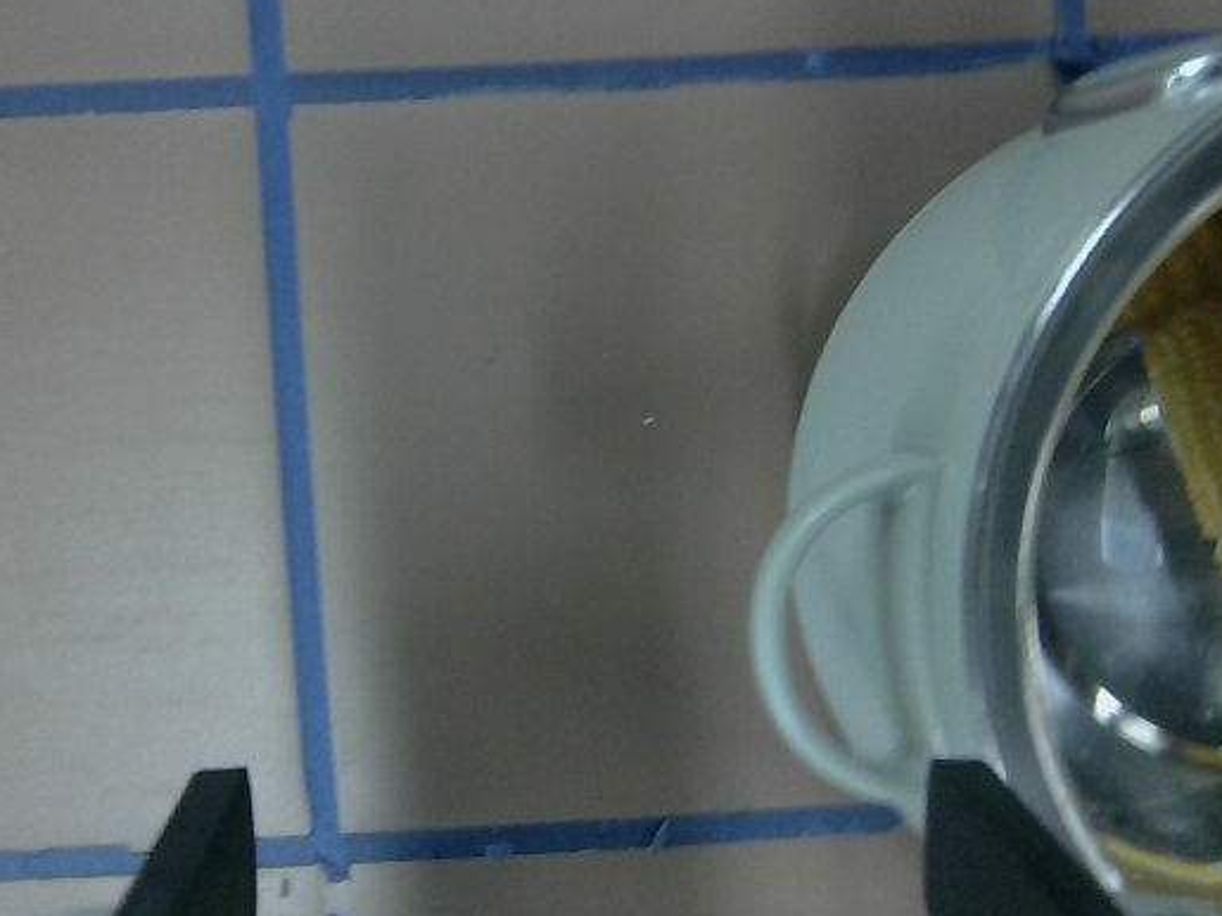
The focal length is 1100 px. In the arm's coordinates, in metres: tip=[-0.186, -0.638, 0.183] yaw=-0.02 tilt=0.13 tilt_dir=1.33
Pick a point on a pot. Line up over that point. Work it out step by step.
Pot: pixel (981, 468)
Going straight down, the gripper lands at: (525, 588)
Error right in the picture ~ 0.079 m
Error up in the picture ~ 0.043 m
Picture right, in the arm's axes = (cos(yaw), sin(yaw)) = (cos(-0.02), sin(-0.02)) = (1.000, -0.020)
Picture up, in the arm's axes = (-sin(yaw), cos(yaw)) = (0.020, 1.000)
Move = error right * picture right + error up * picture up = 0.079 * (1.000, -0.020) + 0.043 * (0.020, 1.000) = (0.080, 0.041) m
Goal = tip + move = (-0.186, -0.638) + (0.080, 0.041) = (-0.106, -0.597) m
Distance to move = sqrt(0.080**2 + 0.041**2) = 0.090 m
Lined up to begin with (within 0.02 m)? 0.090 >= 0.02, so no
